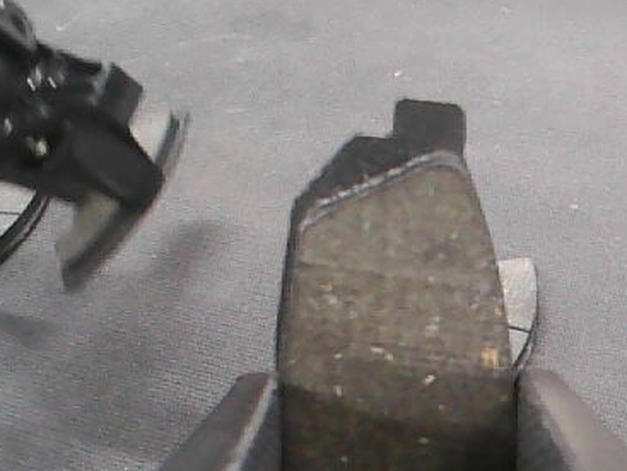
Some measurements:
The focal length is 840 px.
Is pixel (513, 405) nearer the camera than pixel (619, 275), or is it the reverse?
Pixel (513, 405)
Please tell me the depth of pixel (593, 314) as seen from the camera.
41 centimeters
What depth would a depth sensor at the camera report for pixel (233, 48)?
64 centimeters
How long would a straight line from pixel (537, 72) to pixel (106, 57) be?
32 centimeters
